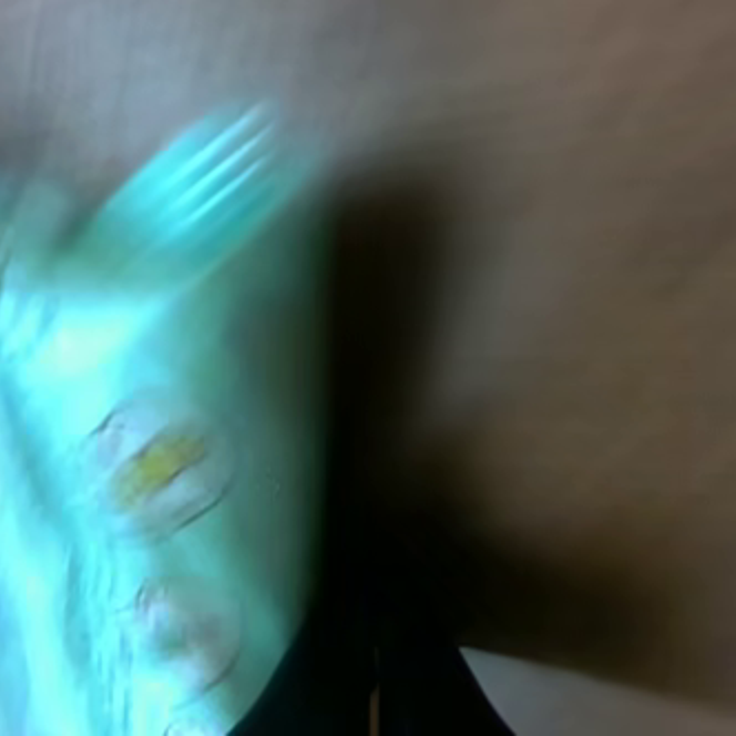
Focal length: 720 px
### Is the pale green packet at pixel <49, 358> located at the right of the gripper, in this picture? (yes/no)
no

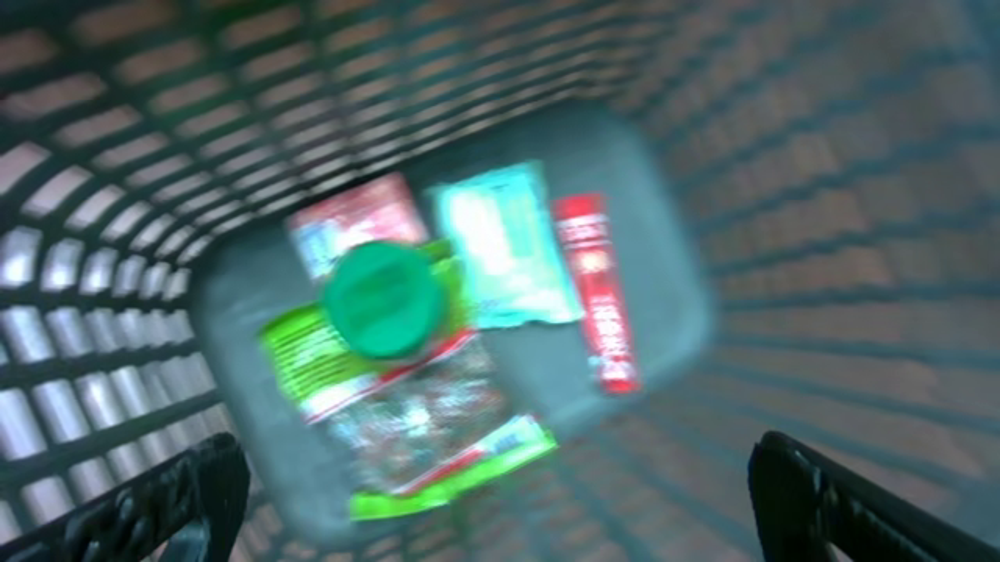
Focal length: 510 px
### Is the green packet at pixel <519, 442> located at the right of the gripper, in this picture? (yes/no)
yes

